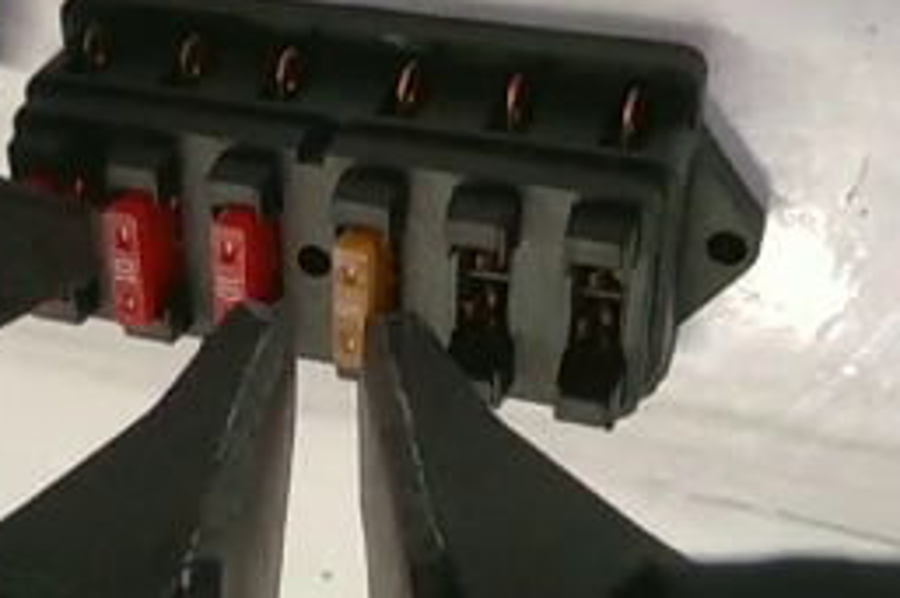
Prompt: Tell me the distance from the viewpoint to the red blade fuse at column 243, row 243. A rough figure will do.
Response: Approximately 194 mm.

